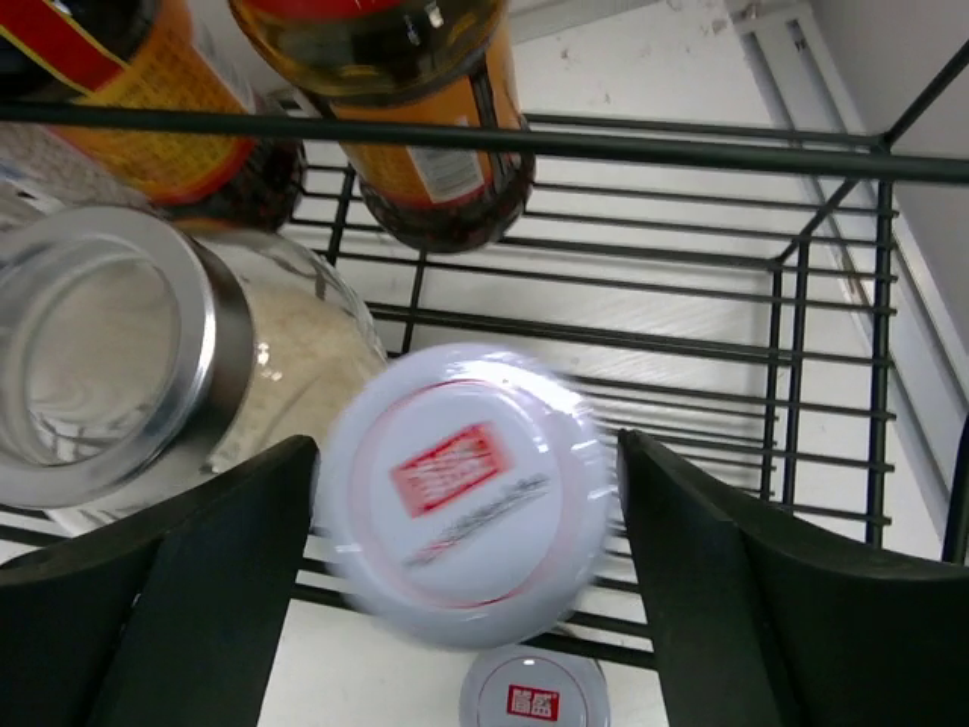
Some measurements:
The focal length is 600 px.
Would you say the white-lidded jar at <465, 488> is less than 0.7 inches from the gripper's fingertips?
No.
